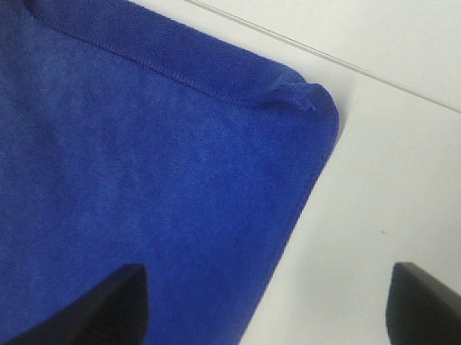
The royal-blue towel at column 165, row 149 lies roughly 18.2 cm from the fingertips.
